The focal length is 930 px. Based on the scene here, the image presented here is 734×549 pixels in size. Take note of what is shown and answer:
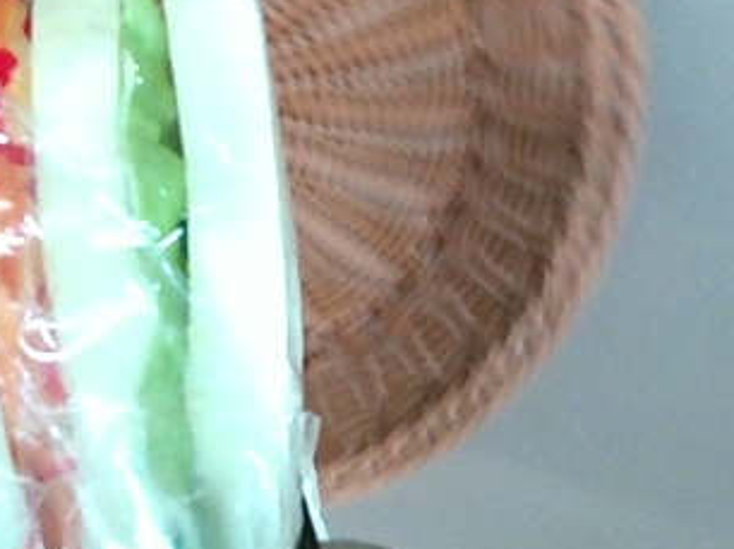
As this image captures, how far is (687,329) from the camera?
377 mm

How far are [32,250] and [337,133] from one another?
0.22 m

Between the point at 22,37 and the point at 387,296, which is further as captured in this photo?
the point at 387,296

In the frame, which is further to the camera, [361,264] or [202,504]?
[361,264]

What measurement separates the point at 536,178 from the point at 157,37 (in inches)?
8.06

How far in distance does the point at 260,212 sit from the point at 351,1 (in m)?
0.20

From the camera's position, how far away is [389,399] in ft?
1.10

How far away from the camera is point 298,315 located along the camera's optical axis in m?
0.14

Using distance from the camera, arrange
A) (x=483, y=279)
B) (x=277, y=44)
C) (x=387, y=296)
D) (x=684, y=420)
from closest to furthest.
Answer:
(x=277, y=44) < (x=483, y=279) < (x=387, y=296) < (x=684, y=420)

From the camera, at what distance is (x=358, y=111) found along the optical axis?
0.31 meters

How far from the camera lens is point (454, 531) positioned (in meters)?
0.42

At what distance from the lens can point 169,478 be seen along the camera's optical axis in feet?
0.34

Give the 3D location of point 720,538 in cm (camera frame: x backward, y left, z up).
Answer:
(-42.5, -14.7, -11.0)

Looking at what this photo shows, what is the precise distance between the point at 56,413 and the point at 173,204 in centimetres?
2.7

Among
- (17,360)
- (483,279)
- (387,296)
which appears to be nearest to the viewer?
(17,360)

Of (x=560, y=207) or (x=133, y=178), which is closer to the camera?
(x=133, y=178)

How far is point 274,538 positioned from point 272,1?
0.714ft

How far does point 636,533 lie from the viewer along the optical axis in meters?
0.42

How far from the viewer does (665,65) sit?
0.33 m

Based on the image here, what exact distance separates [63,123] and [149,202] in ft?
0.05

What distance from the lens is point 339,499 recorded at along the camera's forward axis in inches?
13.13

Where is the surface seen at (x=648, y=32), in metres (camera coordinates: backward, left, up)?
(-0.322, -0.094, 0.082)

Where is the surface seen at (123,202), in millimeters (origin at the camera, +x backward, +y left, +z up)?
(-106, 28, 8)
